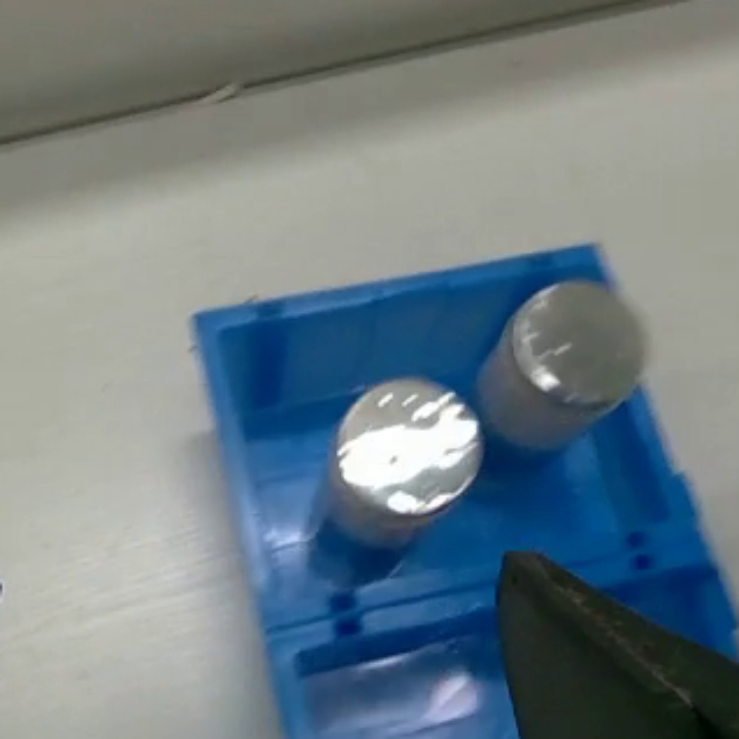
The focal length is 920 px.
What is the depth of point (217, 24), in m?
0.561
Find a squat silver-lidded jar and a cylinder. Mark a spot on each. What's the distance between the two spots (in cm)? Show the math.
Squat silver-lidded jar: at (407, 451), depth ≈ 36.4 cm
Cylinder: at (565, 359), depth ≈ 38.0 cm
Gap across the image ≈ 7.9 cm
Depth gap = 38.0 − 36.4 = 1.6 cm
Straight-line distance = √(gap across the image² + depth gap²) = √(7.9² + 1.6²) = 8.1 cm
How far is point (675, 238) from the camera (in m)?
0.580
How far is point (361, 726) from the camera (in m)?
0.477
